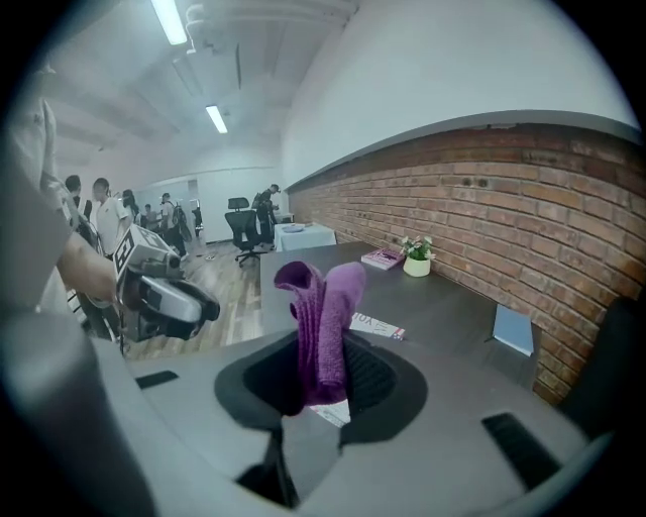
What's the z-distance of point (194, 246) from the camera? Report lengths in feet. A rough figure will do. around 12 ft
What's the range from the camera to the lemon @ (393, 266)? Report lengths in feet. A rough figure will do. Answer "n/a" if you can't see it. n/a
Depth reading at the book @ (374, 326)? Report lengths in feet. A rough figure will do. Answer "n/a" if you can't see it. around 1 ft
